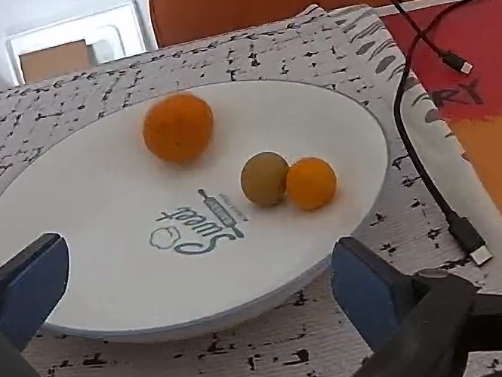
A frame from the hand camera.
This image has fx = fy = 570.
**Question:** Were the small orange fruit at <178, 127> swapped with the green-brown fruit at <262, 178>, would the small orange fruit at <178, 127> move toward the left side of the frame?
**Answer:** no

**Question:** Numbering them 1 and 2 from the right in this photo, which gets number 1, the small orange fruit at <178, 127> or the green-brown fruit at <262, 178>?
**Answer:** the green-brown fruit

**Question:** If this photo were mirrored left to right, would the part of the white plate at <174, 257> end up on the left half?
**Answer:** no

